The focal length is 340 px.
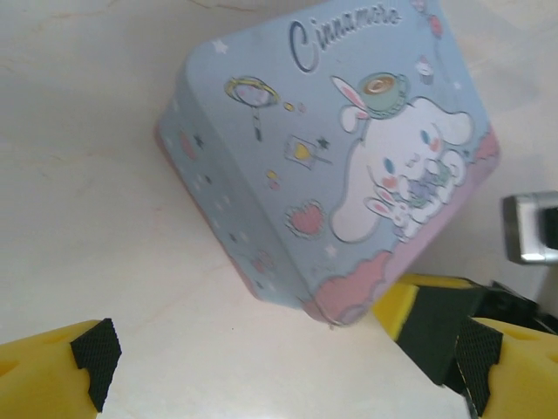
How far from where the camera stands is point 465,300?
185 mm

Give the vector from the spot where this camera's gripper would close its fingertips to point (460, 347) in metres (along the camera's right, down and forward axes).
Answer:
(0.048, 0.003, -0.001)

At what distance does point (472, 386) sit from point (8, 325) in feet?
0.582

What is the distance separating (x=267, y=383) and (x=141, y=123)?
0.537 feet

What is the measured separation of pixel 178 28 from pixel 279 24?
8.8 centimetres

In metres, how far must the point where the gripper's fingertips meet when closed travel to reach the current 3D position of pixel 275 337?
0.121

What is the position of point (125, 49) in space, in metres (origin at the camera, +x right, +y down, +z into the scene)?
(-0.084, -0.087, 0.185)

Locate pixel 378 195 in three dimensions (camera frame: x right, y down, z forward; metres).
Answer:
(0.046, -0.006, 0.158)

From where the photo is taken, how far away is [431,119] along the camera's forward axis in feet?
0.600

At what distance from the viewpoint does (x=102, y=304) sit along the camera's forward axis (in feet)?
0.541

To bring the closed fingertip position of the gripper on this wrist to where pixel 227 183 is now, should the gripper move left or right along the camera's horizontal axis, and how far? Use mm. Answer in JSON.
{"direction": "left", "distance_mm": 23}

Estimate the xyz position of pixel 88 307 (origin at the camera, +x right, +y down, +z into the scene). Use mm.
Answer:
(-91, 47, 162)

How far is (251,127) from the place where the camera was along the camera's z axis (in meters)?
0.131

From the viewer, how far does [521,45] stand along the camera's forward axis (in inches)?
16.06

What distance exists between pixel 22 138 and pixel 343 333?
213 mm

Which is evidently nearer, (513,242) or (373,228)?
(373,228)

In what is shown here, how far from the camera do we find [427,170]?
17.6cm

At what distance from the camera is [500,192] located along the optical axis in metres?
0.346

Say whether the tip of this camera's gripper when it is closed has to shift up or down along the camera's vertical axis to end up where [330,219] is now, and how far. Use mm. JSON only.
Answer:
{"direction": "up", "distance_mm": 30}

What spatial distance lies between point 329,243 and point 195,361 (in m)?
0.103

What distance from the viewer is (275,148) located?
135mm

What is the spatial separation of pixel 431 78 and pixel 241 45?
11.2cm

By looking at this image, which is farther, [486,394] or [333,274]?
[333,274]

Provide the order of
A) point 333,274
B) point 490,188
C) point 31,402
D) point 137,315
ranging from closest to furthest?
point 31,402 → point 333,274 → point 137,315 → point 490,188

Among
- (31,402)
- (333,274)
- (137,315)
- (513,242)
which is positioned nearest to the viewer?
(31,402)

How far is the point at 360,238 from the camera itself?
0.491 ft

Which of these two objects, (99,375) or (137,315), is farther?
(137,315)
